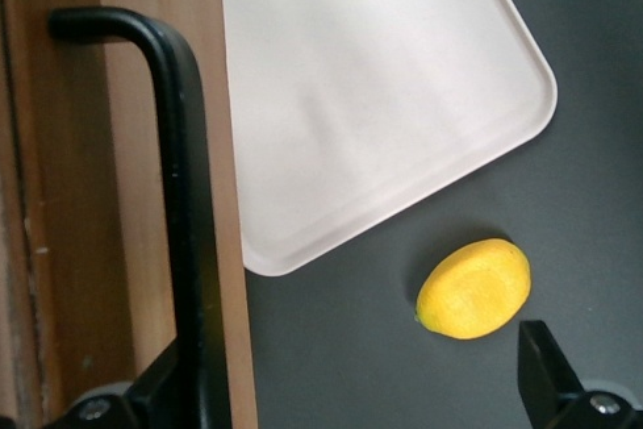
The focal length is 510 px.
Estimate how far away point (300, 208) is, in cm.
38.7
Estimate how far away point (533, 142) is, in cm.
36.4
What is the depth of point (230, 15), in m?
0.38
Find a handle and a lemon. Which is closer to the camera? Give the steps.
Handle: pixel (186, 236), depth ~ 11.6 cm
Lemon: pixel (475, 288), depth ~ 33.9 cm
Depths: 11.6 < 33.9
Answer: handle
